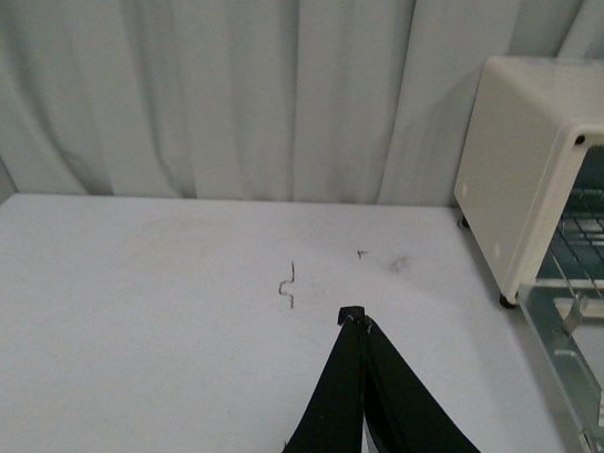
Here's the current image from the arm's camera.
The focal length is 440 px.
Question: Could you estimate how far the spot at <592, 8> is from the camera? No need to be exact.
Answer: about 0.44m

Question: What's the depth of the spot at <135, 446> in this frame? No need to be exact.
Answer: about 0.33m

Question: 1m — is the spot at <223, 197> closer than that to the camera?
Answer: yes

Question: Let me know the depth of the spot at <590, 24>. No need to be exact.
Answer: about 0.45m

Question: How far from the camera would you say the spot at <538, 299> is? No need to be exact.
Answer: about 0.39m

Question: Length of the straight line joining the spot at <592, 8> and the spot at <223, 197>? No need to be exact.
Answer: about 0.47m

